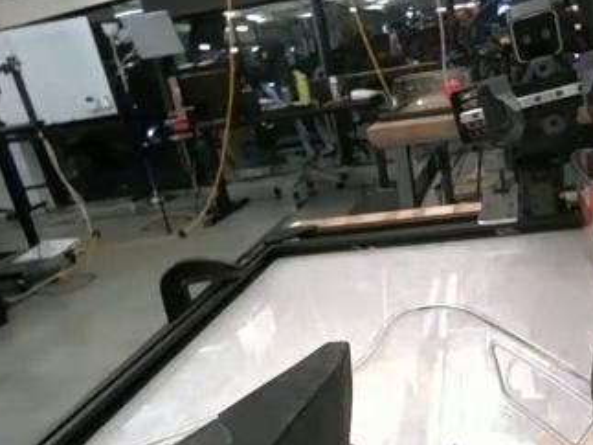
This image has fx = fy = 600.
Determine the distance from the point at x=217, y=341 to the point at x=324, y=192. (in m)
~4.121 m
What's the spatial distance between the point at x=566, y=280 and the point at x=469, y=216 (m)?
~0.236 m
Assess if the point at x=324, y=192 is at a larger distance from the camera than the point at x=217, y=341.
yes
